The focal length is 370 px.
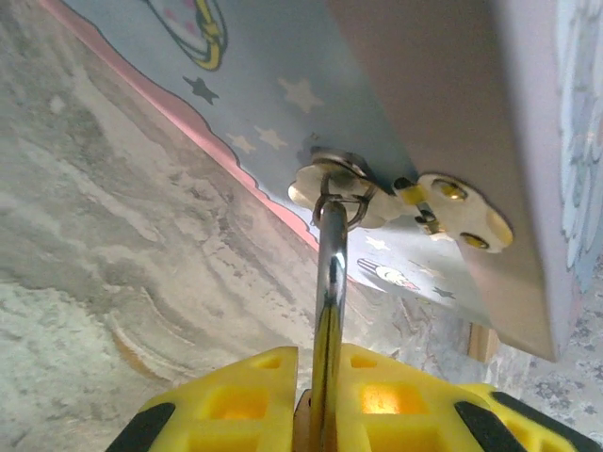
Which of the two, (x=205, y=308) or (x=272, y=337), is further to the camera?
(x=272, y=337)

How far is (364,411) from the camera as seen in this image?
2.39 inches

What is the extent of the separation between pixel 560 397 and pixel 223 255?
677mm

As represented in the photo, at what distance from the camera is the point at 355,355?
0.265 feet

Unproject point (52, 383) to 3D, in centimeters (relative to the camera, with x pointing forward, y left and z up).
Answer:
(7.8, 5.4, -3.3)

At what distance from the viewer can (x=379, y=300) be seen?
0.569 feet

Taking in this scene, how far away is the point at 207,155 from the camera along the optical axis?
0.094m

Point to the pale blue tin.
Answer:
[415,122]

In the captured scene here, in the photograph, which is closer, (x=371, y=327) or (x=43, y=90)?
(x=43, y=90)

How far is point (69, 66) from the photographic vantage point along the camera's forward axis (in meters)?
0.069

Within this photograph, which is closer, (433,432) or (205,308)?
(433,432)

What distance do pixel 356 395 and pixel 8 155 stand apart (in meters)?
0.075

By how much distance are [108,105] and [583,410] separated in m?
0.723

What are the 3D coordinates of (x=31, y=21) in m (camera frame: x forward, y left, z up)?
(0.064, 0.048, 0.036)

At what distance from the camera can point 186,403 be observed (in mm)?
63

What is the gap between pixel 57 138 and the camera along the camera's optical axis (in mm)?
70

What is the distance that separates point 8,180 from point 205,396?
0.053 metres

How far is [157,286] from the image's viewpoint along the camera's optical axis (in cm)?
9.1
